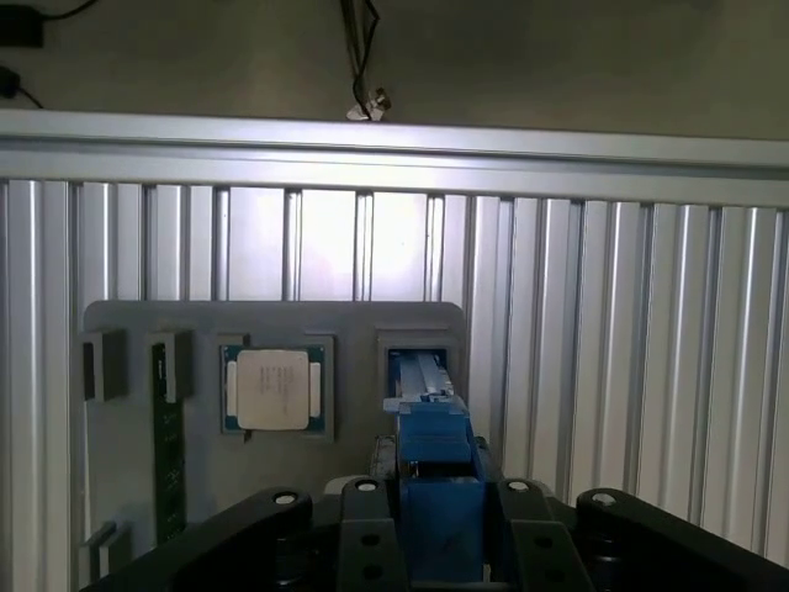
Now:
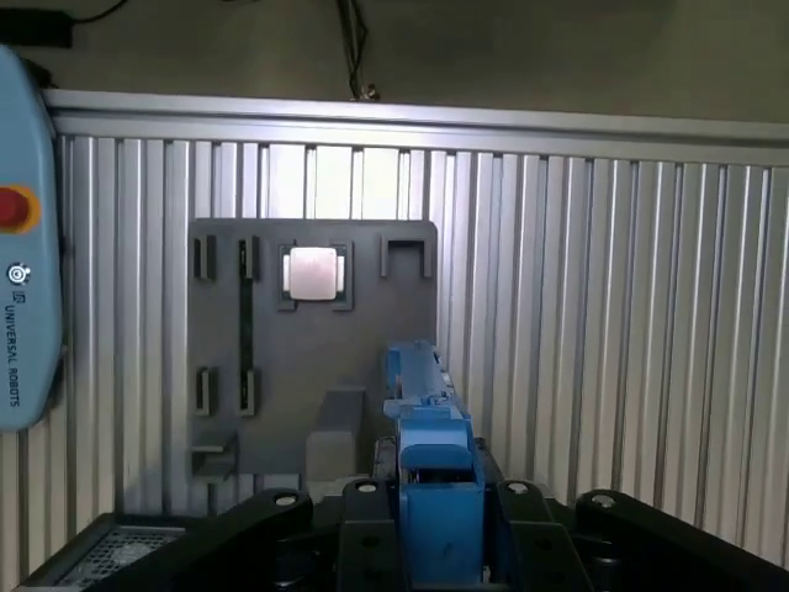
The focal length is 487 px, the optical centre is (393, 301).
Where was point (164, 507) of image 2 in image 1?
out of view
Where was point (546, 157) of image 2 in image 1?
[632, 207]
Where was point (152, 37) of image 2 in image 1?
[132, 36]
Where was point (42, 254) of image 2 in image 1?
out of view
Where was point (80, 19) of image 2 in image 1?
[51, 15]
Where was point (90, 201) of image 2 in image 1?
out of view
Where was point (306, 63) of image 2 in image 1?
[304, 66]
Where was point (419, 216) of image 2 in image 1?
[439, 297]
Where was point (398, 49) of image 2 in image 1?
[408, 51]
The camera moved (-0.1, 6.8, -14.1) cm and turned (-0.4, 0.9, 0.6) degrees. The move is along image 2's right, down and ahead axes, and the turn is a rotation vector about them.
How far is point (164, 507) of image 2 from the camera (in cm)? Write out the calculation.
Match in image 1: out of view, so can't triangulate
Depth by eye ≈ 41.6 cm
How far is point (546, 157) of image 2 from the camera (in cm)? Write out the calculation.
Match in image 1: (632, 207)
Lens distortion: small
With the camera's turn undone = (632, 207) rotated by (0.4, -0.9, -0.6) degrees = (622, 202)
Shift in x = 622 − 546 = 76 px
Pixels from centre = 622 − 393 = 229 px
Depth = (focal length × move right − pixels from centre × move ahead) / shift = (487 × (-0.1) − 229 × (-14.1)) / 76 = (-48.7 − (-3228.9)) / 76 = 3180.2 / 76 = 41.8 cm
